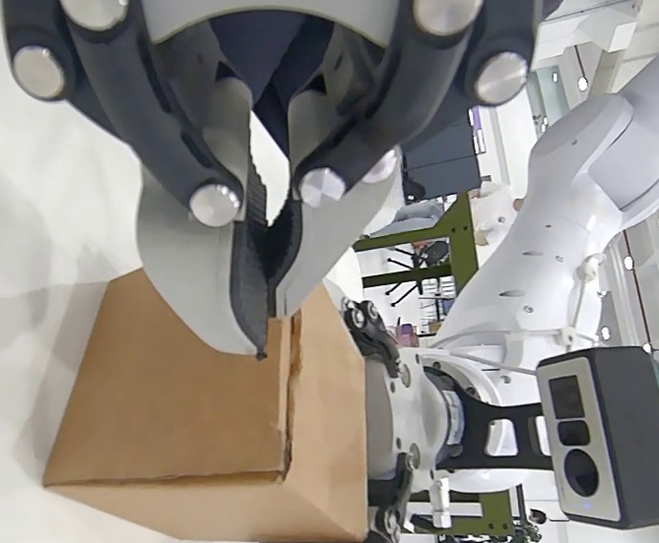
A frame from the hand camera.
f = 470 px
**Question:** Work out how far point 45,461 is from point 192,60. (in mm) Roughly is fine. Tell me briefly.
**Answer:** About 121 millimeters, straight-line.

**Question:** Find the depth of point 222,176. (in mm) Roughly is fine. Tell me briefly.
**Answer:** Estimated at 81 millimeters.

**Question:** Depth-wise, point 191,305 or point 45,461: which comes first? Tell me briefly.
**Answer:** Point 191,305 is nearer the lens.

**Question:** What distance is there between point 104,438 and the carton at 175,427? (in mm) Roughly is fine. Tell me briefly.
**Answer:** The distance is about 25 millimeters.

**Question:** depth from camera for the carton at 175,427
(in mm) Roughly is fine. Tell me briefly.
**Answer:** The carton at 175,427 sits about 125 millimeters away.

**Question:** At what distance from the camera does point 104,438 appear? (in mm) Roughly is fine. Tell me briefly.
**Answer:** The camera is 128 millimeters from point 104,438.

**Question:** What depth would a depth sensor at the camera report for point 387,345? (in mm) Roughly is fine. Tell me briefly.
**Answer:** Roughly 220 millimeters.

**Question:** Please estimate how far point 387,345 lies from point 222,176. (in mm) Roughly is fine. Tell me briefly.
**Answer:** About 155 millimeters, straight-line.

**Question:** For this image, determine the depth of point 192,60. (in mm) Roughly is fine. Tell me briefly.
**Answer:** About 86 millimeters from the camera.

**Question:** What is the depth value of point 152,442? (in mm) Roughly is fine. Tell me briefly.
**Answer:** Close to 124 millimeters.

